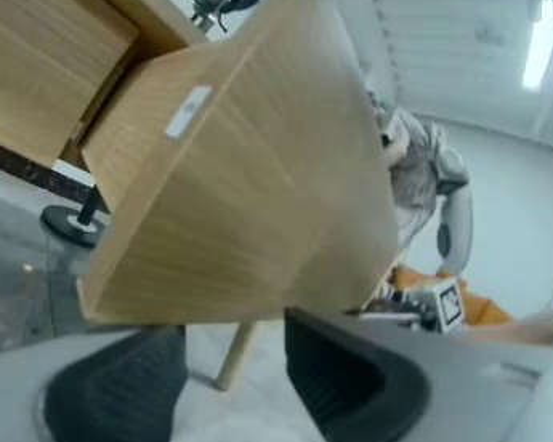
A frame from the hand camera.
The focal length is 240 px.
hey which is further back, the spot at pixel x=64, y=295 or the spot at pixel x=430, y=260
spot at pixel x=430, y=260
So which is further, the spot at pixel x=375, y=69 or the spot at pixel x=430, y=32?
spot at pixel x=375, y=69
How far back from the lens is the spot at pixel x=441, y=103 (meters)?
2.78
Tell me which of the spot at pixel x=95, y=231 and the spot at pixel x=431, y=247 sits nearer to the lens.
spot at pixel x=95, y=231
